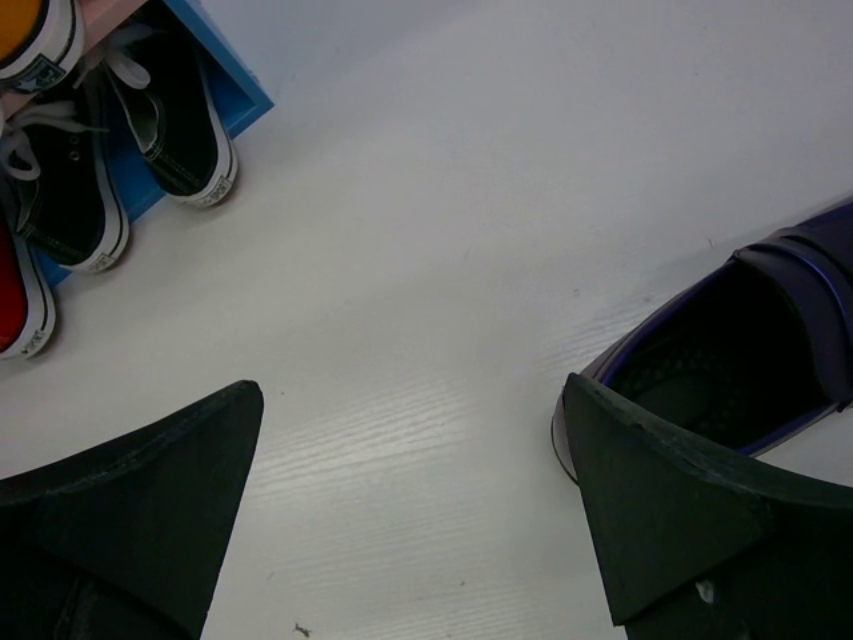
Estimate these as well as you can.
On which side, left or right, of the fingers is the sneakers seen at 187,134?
left
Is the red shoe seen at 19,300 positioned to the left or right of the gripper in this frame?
left
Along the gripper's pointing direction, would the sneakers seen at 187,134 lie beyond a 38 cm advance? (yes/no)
No
